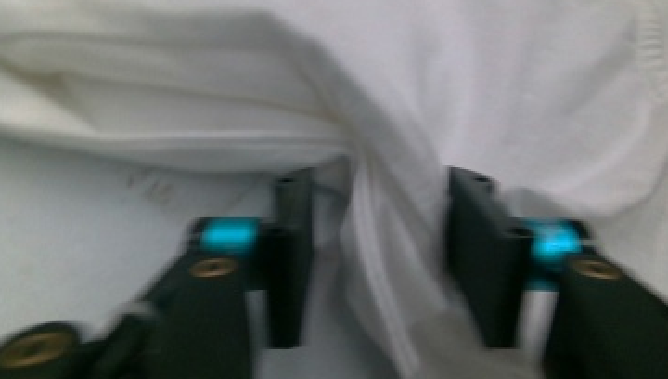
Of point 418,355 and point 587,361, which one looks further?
point 418,355

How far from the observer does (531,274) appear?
0.08 m

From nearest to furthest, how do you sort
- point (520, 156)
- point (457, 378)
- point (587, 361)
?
point (587, 361), point (457, 378), point (520, 156)

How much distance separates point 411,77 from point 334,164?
52 mm

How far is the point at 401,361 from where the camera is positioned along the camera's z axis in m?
0.08

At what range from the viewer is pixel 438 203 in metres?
0.10

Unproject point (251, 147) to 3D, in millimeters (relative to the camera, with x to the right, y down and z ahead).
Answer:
(-20, -10, 99)

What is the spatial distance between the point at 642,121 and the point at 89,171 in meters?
0.19

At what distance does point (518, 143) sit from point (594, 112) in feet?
0.17

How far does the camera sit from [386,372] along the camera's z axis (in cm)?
8.2

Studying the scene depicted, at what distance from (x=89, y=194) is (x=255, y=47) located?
6.1 centimetres

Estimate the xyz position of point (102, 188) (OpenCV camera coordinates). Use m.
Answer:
(-0.064, 0.000, 0.113)

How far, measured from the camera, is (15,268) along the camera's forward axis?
0.10 meters

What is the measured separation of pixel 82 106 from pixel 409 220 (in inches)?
3.38

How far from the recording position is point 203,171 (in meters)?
0.10

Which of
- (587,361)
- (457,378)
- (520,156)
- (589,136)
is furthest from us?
(589,136)

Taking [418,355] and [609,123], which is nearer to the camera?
[418,355]

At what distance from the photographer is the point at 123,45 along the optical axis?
9.9cm

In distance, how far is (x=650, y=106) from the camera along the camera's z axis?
0.16 metres

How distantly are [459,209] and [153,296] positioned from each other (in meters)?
0.07

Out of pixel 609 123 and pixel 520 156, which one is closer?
pixel 520 156

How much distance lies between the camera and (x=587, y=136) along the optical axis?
0.14 m

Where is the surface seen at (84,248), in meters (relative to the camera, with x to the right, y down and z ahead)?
(-0.064, 0.015, 0.104)
